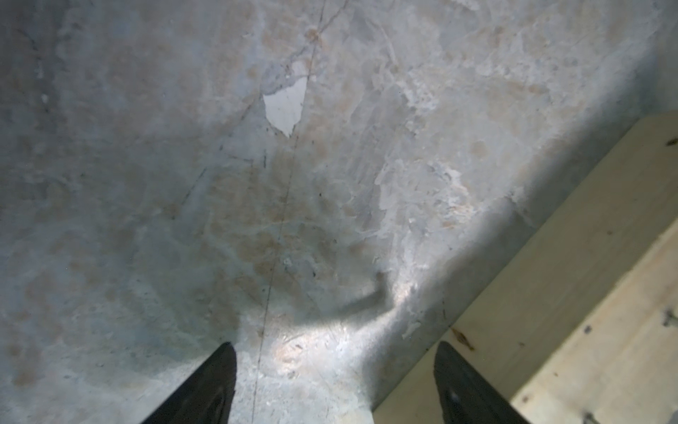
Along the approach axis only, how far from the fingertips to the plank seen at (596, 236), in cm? 2.2 centimetres
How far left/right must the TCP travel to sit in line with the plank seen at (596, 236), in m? 0.110 metres to the right
